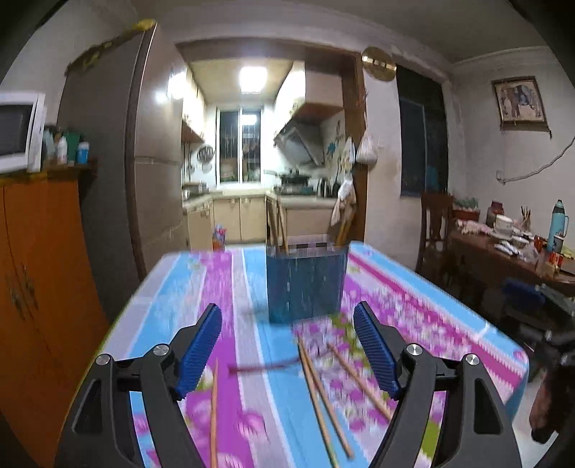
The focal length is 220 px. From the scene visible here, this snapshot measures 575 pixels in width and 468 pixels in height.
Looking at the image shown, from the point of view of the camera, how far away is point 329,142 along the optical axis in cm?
211.2

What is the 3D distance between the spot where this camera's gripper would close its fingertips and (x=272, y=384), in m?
0.202

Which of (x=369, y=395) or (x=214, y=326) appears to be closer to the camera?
(x=214, y=326)

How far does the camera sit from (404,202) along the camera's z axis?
1710mm

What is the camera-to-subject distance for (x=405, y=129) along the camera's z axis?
1.586 metres

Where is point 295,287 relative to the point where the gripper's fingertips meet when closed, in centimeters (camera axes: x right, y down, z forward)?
(1.5, 3.5, 23.5)

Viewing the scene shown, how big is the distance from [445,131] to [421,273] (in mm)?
1575

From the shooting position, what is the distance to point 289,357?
31.1 cm

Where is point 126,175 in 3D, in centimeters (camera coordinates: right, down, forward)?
(-63.3, -27.6, 67.7)

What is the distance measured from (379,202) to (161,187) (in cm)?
152.4

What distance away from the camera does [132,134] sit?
2.076ft

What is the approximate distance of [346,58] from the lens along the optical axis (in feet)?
4.303

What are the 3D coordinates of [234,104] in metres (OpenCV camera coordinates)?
(-0.869, -2.361, 3.103)

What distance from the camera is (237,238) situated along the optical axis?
3.302 metres

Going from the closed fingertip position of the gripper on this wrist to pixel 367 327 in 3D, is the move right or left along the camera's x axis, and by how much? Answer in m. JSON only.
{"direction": "right", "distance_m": 0.038}

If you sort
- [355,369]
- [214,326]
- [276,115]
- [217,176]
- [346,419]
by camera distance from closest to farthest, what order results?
[214,326] < [346,419] < [355,369] < [276,115] < [217,176]

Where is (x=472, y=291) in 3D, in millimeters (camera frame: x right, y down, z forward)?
(1588, 390, 1363)

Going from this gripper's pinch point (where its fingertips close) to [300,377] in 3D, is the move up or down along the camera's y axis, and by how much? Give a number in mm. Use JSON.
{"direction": "down", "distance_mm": 151}

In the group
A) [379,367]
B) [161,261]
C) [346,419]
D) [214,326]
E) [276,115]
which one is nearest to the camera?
[379,367]

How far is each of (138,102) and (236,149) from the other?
9.941ft

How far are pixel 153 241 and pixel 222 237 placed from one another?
6.728 feet

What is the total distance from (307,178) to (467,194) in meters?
1.853

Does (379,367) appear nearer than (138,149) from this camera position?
Yes

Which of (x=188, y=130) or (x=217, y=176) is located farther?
(x=217, y=176)

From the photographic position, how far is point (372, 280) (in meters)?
0.556

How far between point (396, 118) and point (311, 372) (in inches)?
76.80

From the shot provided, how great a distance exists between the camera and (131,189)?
2.287 feet
